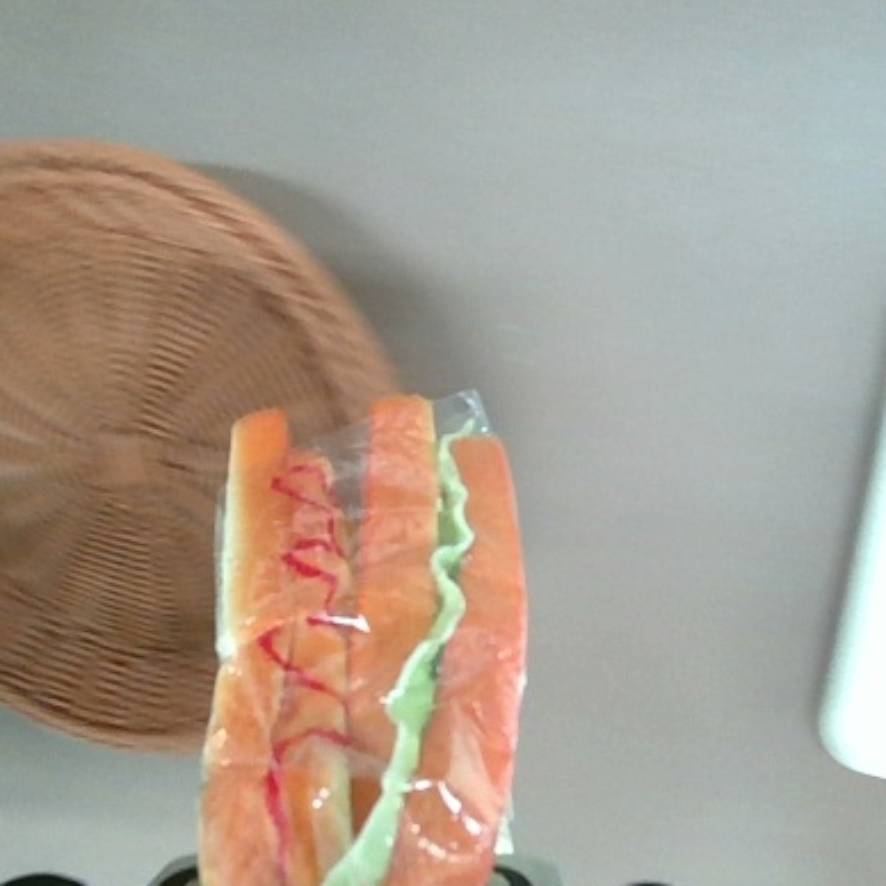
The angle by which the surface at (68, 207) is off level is 58 degrees.
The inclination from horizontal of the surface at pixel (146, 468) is 3 degrees.
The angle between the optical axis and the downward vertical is 18 degrees.
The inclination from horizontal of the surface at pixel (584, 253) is 0 degrees.
